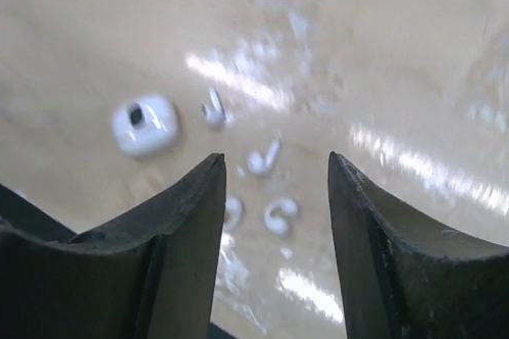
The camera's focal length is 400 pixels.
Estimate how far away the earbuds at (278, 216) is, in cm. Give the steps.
Physical size ≈ 2.8 cm
Edge pixels: (271, 232), (287, 198)
Size in the image = √((287 − 271)² + (232 − 198)²) = 38 px
Distance = focal length × physical size / size in the image = 400 × 2.8 / 38 = 29.5 cm
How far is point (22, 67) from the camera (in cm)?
38.5
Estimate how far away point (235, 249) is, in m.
0.306
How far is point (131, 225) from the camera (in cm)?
8.1
